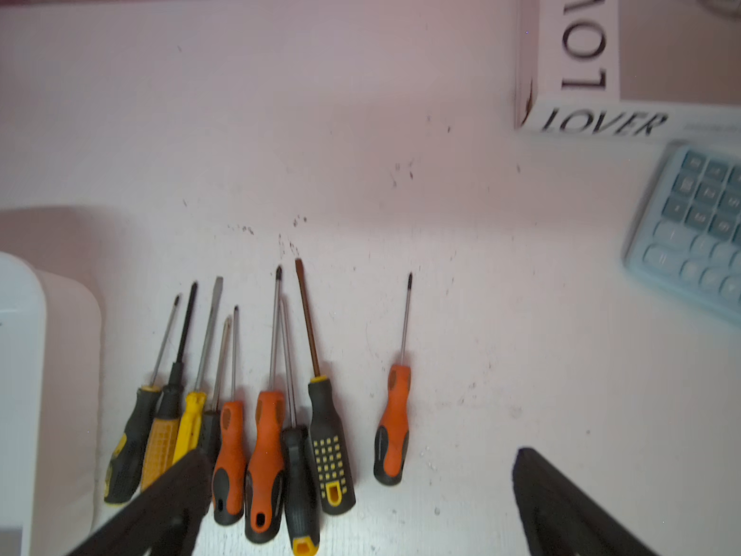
Q1. Give the horizontal offset in the image from the fingertips to the orange screwdriver at 390,445. (Unit: millimeters) Tell me briefly.
A1. I'd say 16 mm right.

Q2. Work out how much the end effector should move sideways and vertically to point at the pale blue calculator at 735,232. (Unit: millimeters) Tell me briefly.
A2. It needs 290 mm right and 9 mm up.

Q3. How distant is the orange-handled screwdriver at 232,457 from the gripper fingertips (millimeters)? Tell me briefly.
A3. It's 196 mm.

Q4. Need depth of the pale blue calculator at 735,232 from the camera. (Unit: millimeters) Tell me briefly.
A4. The pale blue calculator at 735,232 sits about 252 mm away.

